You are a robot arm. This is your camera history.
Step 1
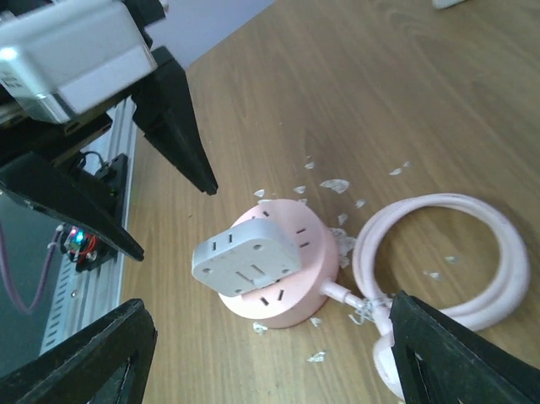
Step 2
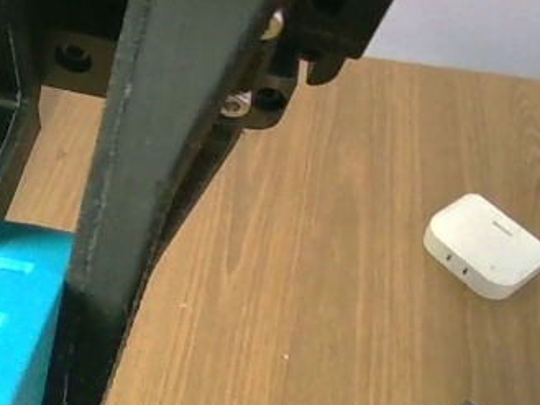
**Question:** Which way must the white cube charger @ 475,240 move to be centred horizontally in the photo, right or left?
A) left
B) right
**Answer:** A

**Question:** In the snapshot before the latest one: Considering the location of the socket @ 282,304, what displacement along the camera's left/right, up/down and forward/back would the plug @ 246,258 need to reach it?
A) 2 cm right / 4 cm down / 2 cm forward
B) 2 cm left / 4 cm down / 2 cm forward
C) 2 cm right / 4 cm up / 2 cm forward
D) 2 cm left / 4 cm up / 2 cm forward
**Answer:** A

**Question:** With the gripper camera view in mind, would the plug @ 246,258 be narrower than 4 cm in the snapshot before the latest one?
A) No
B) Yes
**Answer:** A

